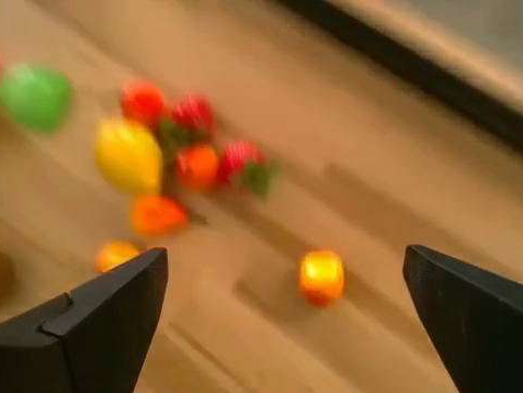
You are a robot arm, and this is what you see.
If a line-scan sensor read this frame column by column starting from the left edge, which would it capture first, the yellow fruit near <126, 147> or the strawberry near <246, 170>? the yellow fruit
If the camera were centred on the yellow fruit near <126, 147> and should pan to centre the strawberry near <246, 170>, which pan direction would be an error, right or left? left
